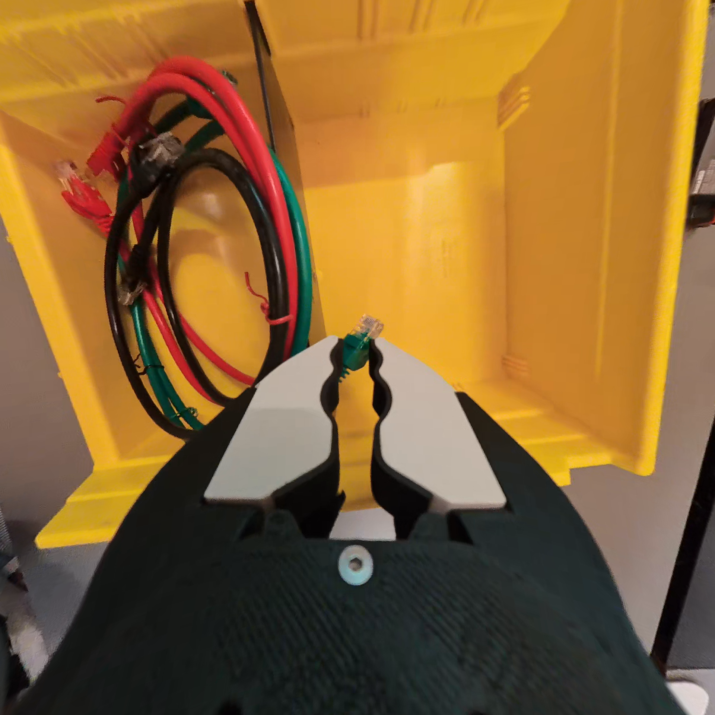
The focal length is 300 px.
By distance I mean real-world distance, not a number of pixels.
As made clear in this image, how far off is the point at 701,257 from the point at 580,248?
5.79 inches

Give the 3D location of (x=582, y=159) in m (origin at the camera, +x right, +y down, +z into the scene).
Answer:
(0.103, -0.091, 0.138)

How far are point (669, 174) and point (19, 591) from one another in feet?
2.057

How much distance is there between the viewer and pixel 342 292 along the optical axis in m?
0.210

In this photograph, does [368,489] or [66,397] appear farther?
[66,397]

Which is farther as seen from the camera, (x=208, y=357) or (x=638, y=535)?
(x=638, y=535)

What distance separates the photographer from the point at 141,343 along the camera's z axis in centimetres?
19.9

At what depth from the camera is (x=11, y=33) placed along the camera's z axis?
0.377 feet

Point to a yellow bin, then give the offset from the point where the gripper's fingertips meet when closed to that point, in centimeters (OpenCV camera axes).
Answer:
(561, 271), offset (10.9, -3.9, 1.4)

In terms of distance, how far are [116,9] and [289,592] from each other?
196mm

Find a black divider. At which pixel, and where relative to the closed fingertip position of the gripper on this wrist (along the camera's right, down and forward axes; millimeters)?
(267,97), offset (-36, -98, -24)

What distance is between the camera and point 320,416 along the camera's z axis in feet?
0.280

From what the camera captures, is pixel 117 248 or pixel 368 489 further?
pixel 117 248

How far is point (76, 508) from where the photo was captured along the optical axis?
15.2cm

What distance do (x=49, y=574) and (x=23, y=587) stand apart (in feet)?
0.519

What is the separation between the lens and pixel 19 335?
0.216 meters

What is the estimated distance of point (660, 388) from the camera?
0.121m

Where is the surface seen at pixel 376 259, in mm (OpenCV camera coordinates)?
(13, -67, 205)

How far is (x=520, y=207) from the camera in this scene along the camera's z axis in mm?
184
